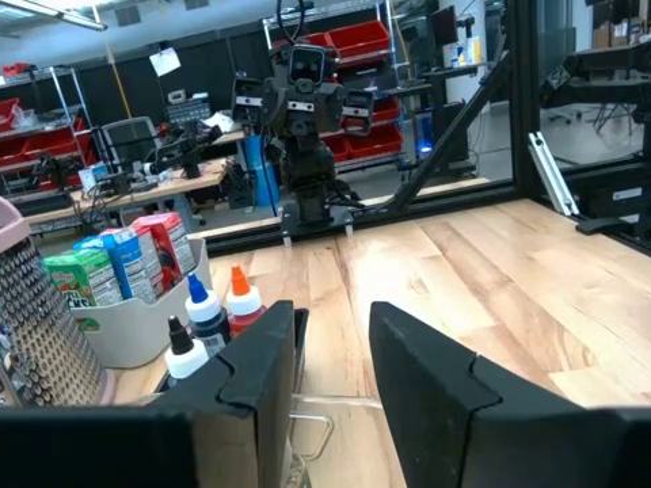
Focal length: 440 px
Now find how far the surface at [300, 227] is from the surface at [149, 73]. I need it in feet. Format: JSON
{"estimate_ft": 14.8}

Between the surface at [58, 307] and the surface at [284, 157], what's the distance in feet? Format: JSON
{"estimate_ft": 1.4}

Do you think the surface at [133, 52] or the surface at [58, 307] is closer to the camera? Format: JSON
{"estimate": "surface at [58, 307]"}

Nearer to camera: the surface at [284, 157], or the surface at [124, 19]? Format: JSON
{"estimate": "surface at [284, 157]"}

Report the depth value at the surface at [339, 26]. I need it in feet. Format: JSON
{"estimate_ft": 15.0}

Give an estimate of the distance between the surface at [133, 52] and the surface at [339, 26]. I need it in feet. Format: JSON
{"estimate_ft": 7.1}

